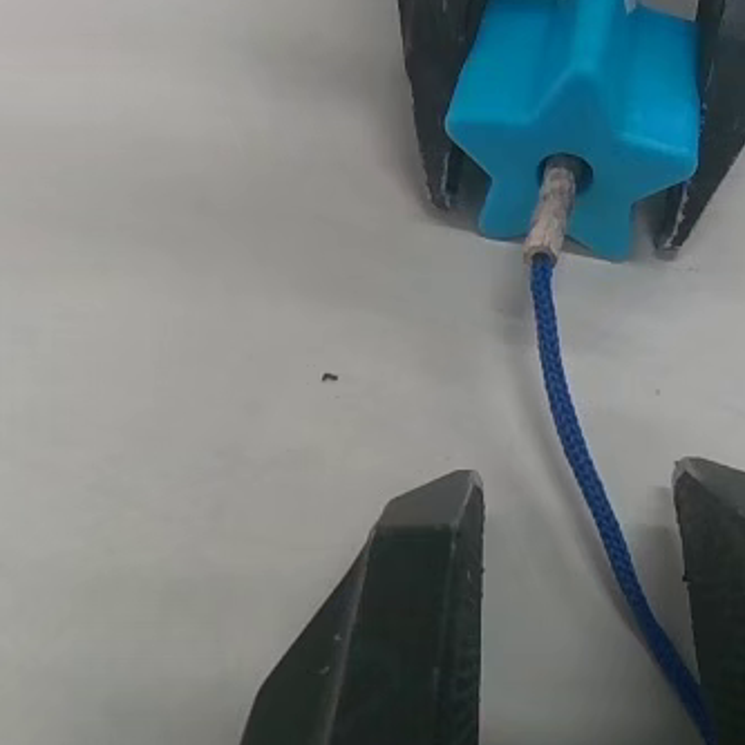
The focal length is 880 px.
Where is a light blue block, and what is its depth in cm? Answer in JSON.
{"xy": [576, 70], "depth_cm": 10.3}
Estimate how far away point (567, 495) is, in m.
0.105
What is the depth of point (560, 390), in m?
0.104
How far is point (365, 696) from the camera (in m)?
0.063
